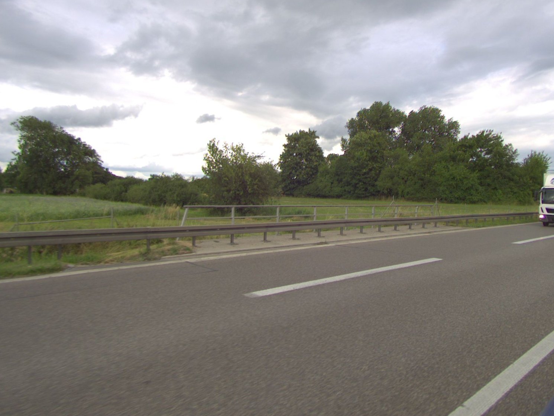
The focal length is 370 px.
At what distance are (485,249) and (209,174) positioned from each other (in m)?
31.2

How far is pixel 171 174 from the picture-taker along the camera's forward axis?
59.6 m

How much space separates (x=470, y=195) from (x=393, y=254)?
221 ft

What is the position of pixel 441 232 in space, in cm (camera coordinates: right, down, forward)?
(773, 110, 1731)

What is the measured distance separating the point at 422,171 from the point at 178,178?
4956cm

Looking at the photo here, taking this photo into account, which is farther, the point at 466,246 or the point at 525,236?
the point at 525,236

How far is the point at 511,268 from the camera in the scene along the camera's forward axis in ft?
26.9

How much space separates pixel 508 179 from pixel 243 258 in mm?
75755

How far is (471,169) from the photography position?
70653 mm

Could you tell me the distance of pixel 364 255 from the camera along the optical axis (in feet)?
32.7

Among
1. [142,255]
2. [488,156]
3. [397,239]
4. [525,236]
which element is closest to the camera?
[142,255]

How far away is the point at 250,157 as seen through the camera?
37.8 meters

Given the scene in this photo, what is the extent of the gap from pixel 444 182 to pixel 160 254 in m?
72.0

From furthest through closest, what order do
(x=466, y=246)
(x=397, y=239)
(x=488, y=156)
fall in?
(x=488, y=156)
(x=397, y=239)
(x=466, y=246)

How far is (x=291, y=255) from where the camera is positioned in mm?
10142

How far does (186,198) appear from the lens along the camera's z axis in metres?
54.4

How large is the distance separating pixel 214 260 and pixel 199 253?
104 centimetres

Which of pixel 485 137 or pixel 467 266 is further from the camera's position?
pixel 485 137

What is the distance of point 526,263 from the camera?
8.85m

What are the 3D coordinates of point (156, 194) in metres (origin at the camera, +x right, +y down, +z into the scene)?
(-18.36, -1.93, 56.60)

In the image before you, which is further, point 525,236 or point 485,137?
point 485,137

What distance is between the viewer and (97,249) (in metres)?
12.1

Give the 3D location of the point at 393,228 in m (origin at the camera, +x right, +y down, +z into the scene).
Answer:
(5.68, 0.94, 17.97)
